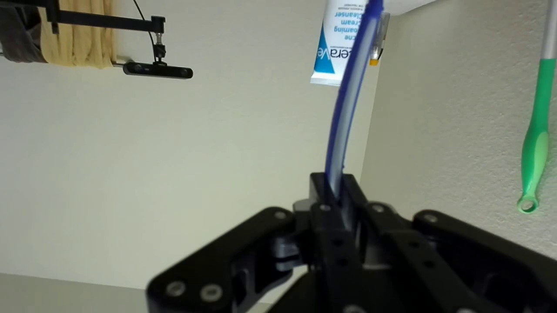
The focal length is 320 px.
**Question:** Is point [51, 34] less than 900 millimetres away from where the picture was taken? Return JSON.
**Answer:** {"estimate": false}

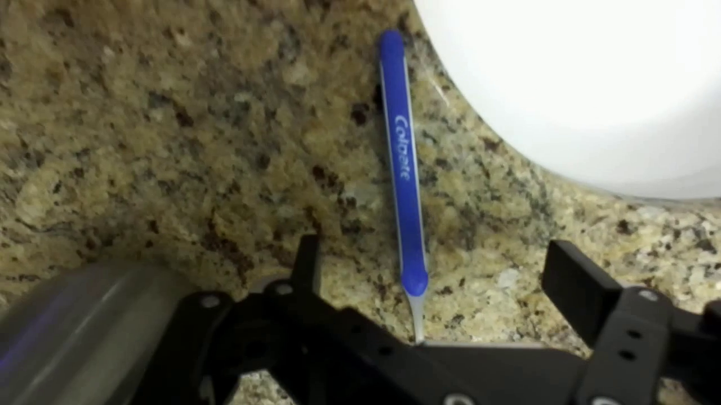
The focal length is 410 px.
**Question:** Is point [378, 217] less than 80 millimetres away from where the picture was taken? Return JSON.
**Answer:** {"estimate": false}

